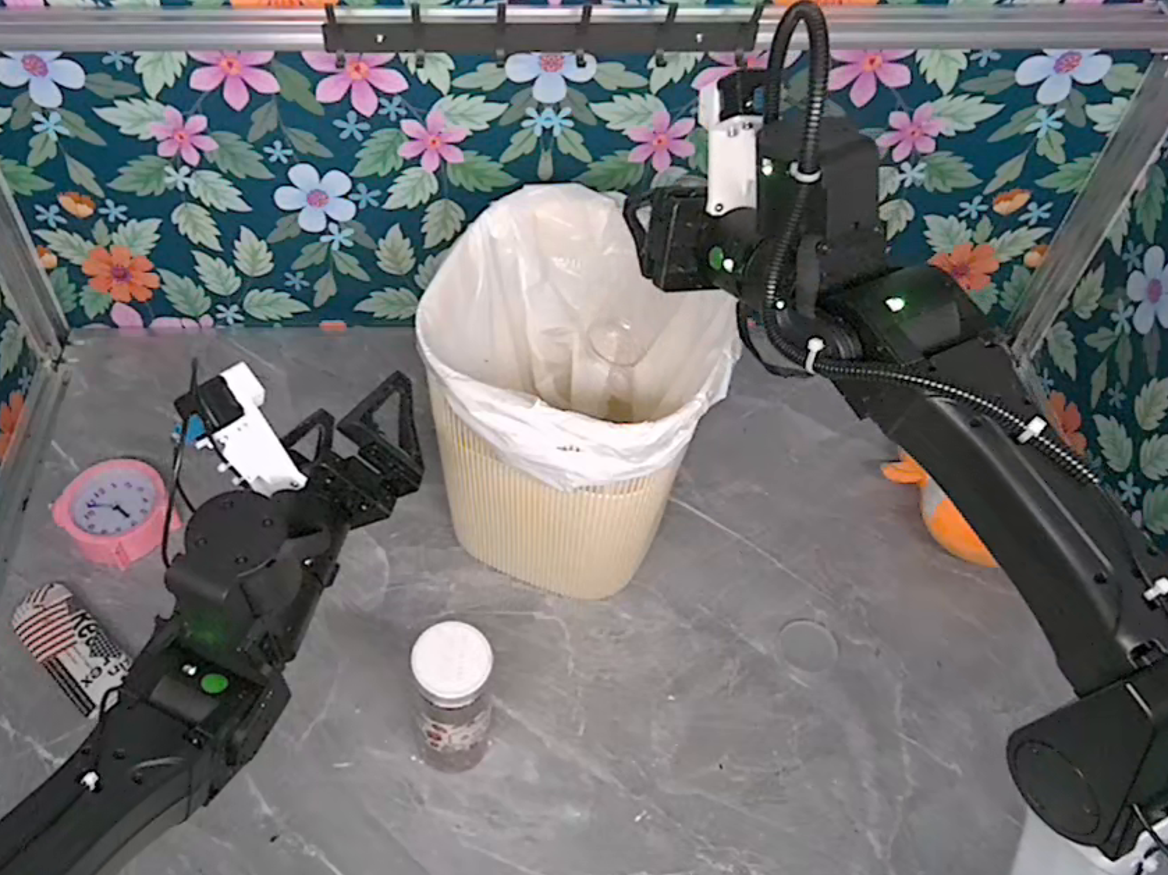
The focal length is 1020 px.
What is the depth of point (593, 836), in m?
0.862
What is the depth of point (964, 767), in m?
0.893
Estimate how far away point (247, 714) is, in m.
0.591
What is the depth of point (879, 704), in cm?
93.8
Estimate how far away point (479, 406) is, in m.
0.775
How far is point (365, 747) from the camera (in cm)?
90.7
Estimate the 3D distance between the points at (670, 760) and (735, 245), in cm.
47.9
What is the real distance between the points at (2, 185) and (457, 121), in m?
0.497
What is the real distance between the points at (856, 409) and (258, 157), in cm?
72.6
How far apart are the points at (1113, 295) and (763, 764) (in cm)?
65.2
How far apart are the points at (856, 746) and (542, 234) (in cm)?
54.0
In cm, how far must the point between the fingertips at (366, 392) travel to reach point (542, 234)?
27.4
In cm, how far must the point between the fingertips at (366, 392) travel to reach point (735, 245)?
28.1
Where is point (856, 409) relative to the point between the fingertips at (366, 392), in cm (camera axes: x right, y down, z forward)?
29.6, 1.5, -17.7
